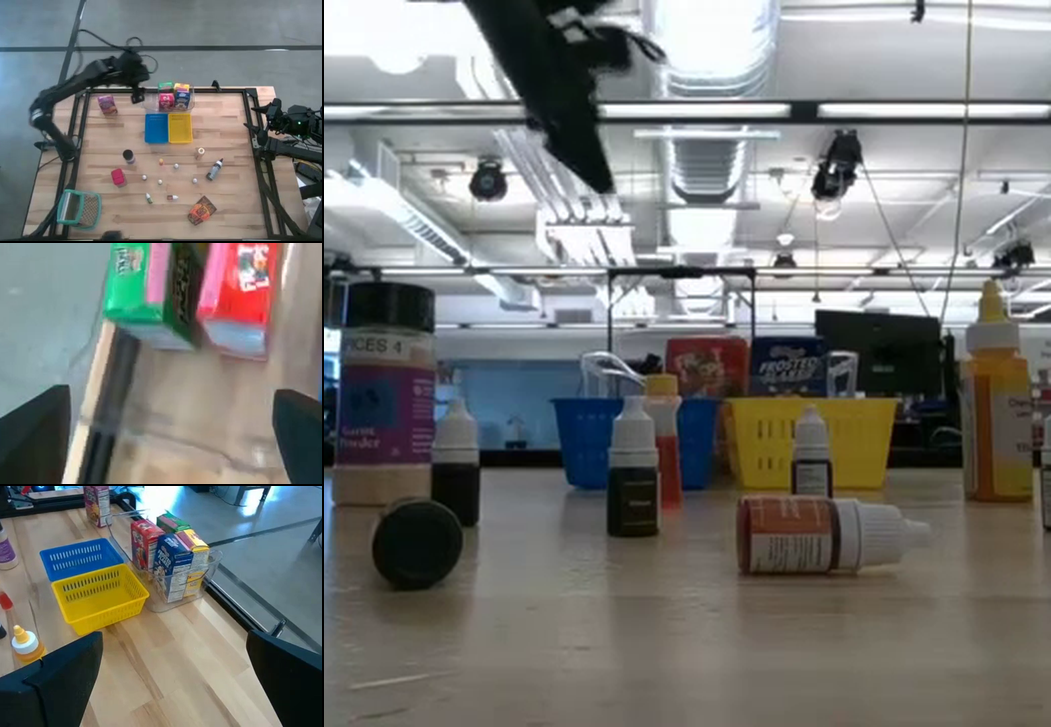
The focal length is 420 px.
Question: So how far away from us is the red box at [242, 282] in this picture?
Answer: 9.7 in

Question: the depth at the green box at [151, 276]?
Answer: 10.4 in

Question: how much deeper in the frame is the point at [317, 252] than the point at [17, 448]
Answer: 11.5 in

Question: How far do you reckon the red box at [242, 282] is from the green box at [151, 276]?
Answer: 2.2 in

